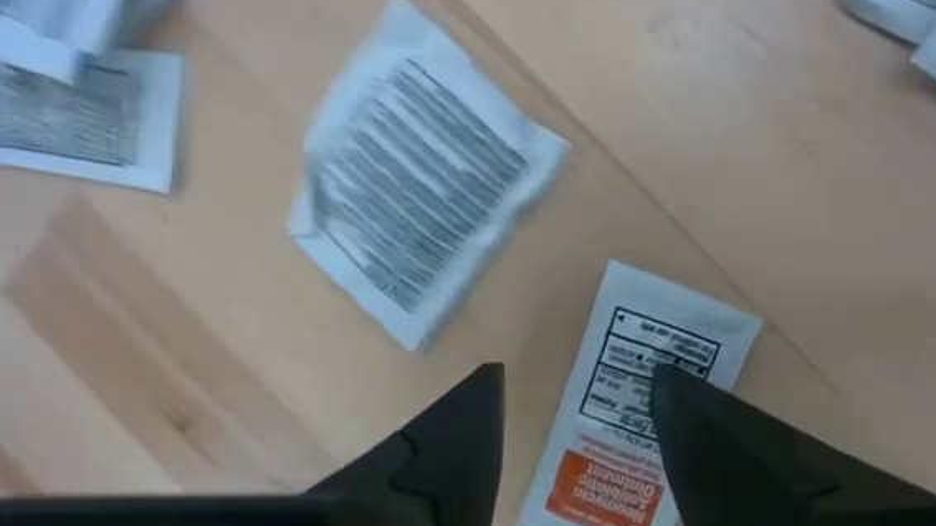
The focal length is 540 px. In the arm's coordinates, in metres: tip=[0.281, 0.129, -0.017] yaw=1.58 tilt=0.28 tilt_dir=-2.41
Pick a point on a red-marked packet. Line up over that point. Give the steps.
Red-marked packet: at (601, 516)
Going straight down, the gripper lands at: (581, 384)
Error right in the picture ≈ 0.005 m
Error up in the picture ≈ -0.025 m
Picture right, in the arm's axes = (cos(yaw), sin(yaw)) = (cos(1.58), sin(1.58)) = (-0.009, 1.000)
Picture up, in the arm's axes = (-sin(yaw), cos(yaw)) = (-1.000, -0.009)
Move = error right × picture right + error up × picture up = 0.005 × (-0.009, 1.000) + (-0.025) × (-1.000, -0.009) = (0.025, 0.005) m
New position = tip + move = (0.281, 0.129) + (0.025, 0.005) = (0.306, 0.134) m
Length of the move = √(0.025² + 0.005²) = 0.025 m
Already lined up (within 0.02 m)? 0.025 ≥ 0.02, so no
